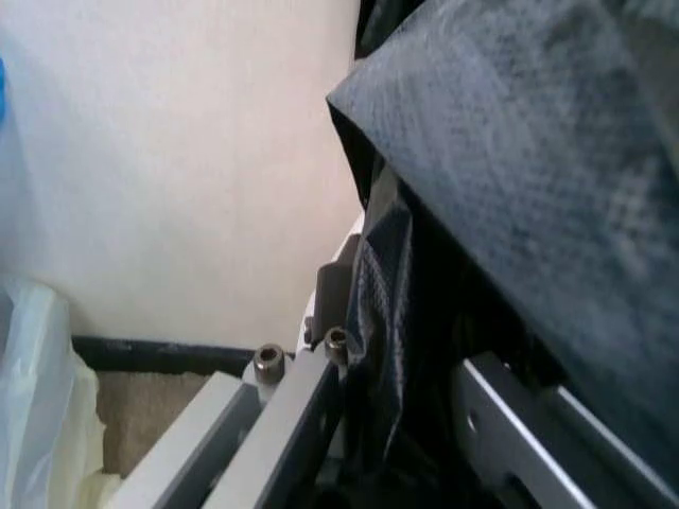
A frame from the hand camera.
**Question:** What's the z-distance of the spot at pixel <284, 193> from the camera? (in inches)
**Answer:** 14.4in

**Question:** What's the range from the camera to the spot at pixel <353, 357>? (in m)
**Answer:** 0.094m

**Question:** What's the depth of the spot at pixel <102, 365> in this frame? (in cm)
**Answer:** 48.1cm

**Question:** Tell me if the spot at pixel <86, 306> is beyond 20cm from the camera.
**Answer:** yes

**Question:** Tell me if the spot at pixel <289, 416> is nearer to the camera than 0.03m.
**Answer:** no

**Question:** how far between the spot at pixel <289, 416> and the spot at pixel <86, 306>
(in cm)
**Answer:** 48.7cm

